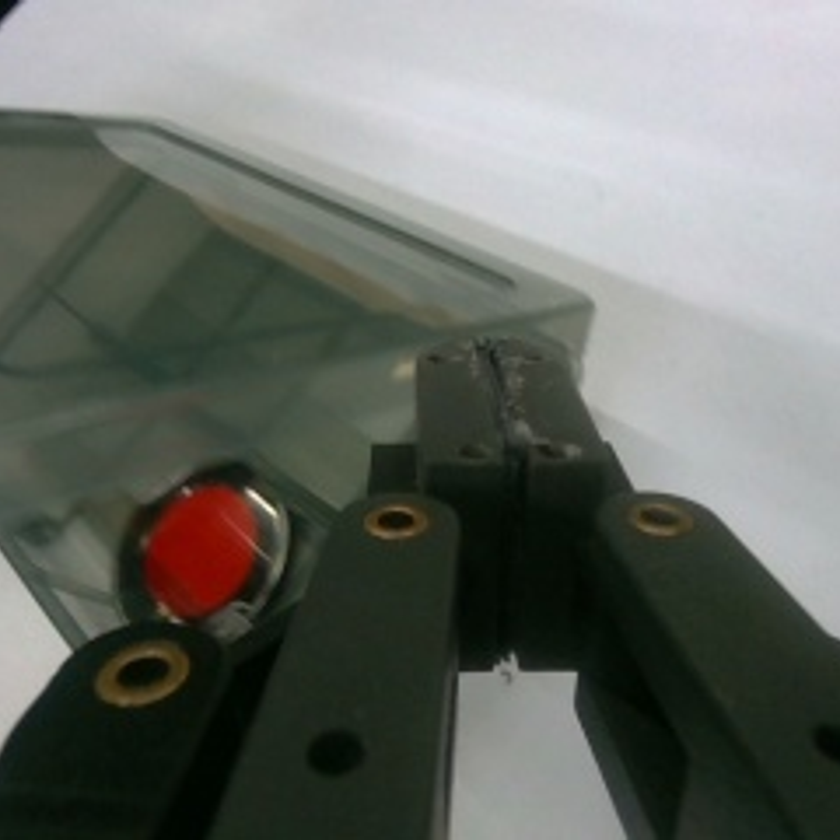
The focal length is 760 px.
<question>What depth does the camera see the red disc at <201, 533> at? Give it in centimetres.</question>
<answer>23</answer>
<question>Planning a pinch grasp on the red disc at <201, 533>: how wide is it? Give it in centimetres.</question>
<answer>4</answer>
